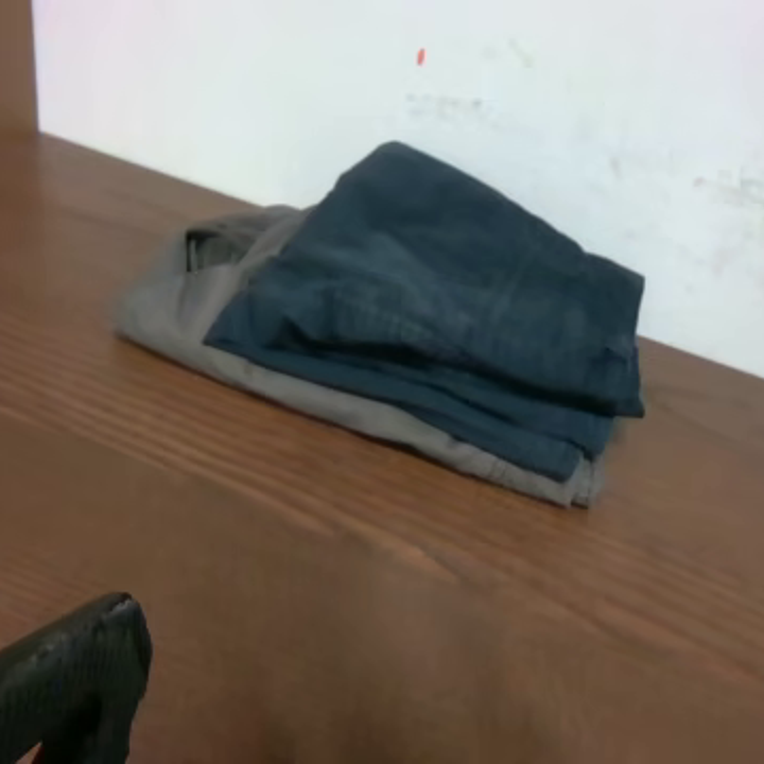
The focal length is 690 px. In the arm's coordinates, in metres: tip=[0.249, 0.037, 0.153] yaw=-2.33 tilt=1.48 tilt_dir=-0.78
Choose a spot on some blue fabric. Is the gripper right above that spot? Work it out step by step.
Blue fabric: pixel (433, 306)
Going straight down, the gripper lands: below the picture
Error right in the picture ≈ 0.002 m
Error up in the picture ≈ 0.296 m
Picture right, in the arm's axes = (cos(yaw), sin(yaw)) = (cos(-2.33), sin(-2.33)) = (-0.688, -0.725)
Picture up, in the arm's axes = (-sin(yaw), cos(yaw)) = (0.725, -0.688)
Move = error right × picture right + error up × picture up = 0.002 × (-0.688, -0.725) + 0.296 × (0.725, -0.688) = (0.213, -0.205) m
New position = tip + move = (0.249, 0.037) + (0.213, -0.205) = (0.462, -0.168) m
Length of the move = √(0.213² + (-0.205)²) = 0.296 m
Lined up (within 0.02 m)? 0.296 ≥ 0.02, so no
